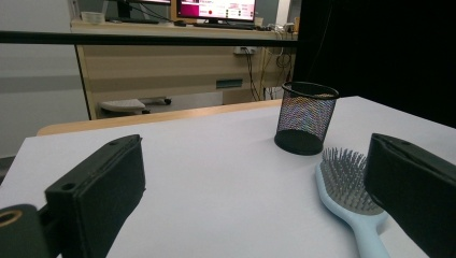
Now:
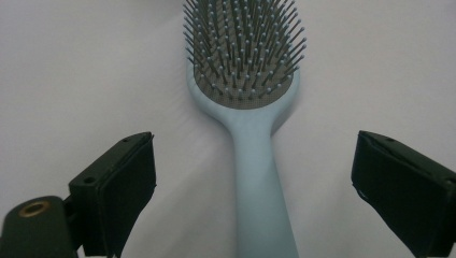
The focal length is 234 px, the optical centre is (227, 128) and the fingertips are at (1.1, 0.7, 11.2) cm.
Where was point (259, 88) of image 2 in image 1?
[368, 204]
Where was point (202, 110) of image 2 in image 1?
[331, 211]
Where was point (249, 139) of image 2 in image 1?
[365, 228]
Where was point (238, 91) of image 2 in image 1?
[354, 204]
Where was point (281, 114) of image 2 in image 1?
[380, 225]
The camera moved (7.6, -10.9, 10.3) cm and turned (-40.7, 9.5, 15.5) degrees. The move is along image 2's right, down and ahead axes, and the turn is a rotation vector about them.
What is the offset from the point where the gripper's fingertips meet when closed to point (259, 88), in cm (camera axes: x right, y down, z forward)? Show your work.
In image 1: (368, 204)
Lens distortion: small
Without the rotation = (368, 204) rotated by (40.7, -9.5, -15.5) degrees = (319, -5)
Disparity in y = -5 − 88 = -93 px
Pixels from centre = -5 − 128 = -133 px
Depth = (focal length × move down − pixels from centre × move ahead) / disparity = (234 × (-10.9) − (-133) × 10.3) / (-93) = (-2550.6 − (-1369.9)) / (-93) = -1180.7 / (-93) = 12.7 cm
Right of the camera = (x − centre x) × depth / focal length = (259 − 227) × 12.7 / 234 = 1.7 cm
Down from the camera = (y − centre y) × depth / focal length = (88 − 128) × 12.7 / 234 = -2.2 cm
From the fingertips = (right, down, depth) − fingertips = (1.7, -2.2, 12.7) − (1.1, 0.7, 11.2) = (0.6, -2.9, 1.5) cm
Between the fingers? no
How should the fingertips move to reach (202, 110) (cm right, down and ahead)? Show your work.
In image 1: (331, 211)
Lens distortion: small
Without the rotation = (331, 211) rotated by (40.7, -9.5, -15.5) degrees = (285, 13)
Disparity in y = 13 − 110 = -97 px
Pixels from centre = 13 − 128 = -115 px
Depth = (focal length × move down − pixels from centre × move ahead) / disparity = (234 × (-10.9) − (-115) × 10.3) / (-97) = (-2550.6 − (-1184.5)) / (-97) = -1366.1 / (-97) = 14.1 cm
Right of the camera = (x − centre x) × depth / focal length = (202 − 227) × 14.1 / 234 = -1.5 cm
Down from the camera = (y − centre y) × depth / focal length = (110 − 128) × 14.1 / 234 = -1.1 cm
From the fingertips = (right, down, depth) − fingertips = (-1.5, -1.1, 14.1) − (1.1, 0.7, 11.2) = (-2.6, -1.8, 2.9) cm
Between the fingers? no
